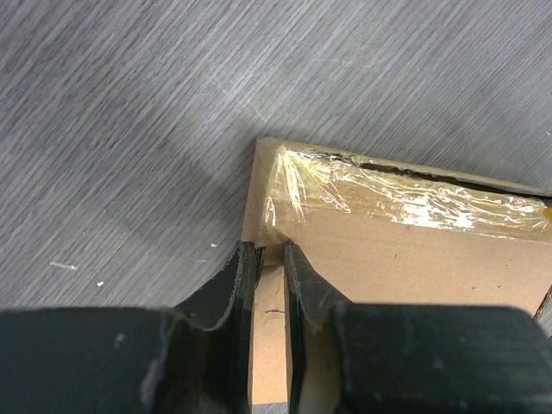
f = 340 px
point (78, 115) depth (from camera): 132 mm
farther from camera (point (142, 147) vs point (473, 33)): point (473, 33)
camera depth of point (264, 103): 151 mm
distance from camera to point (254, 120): 152 mm
